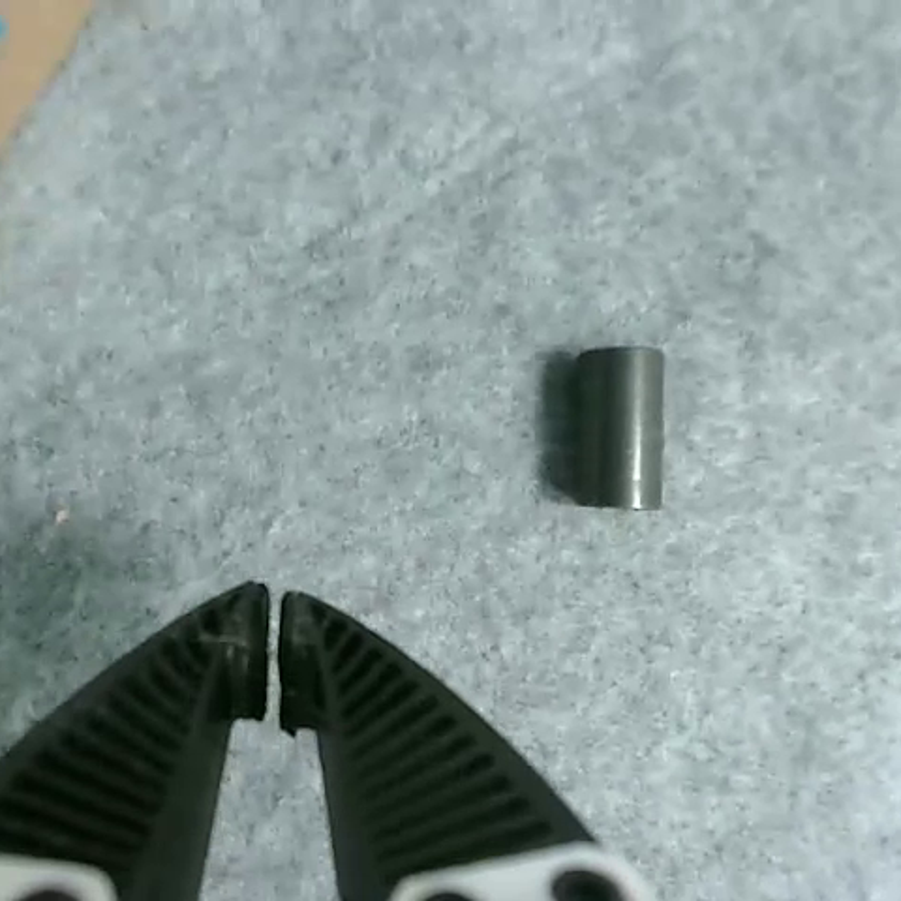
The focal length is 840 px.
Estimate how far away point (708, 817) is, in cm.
18.6
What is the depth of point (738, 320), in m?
0.189
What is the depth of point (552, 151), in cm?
19.3
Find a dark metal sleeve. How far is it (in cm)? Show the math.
Pixel: (620, 380)
Edge pixels: (620, 348), (620, 507)
Size in pixels = 507 - 348 = 159 px
Actual size ≈ 3.3 cm
Depth = focal length · actual size / size in pixels = 840 · 3.3 / 159 = 17.4 cm
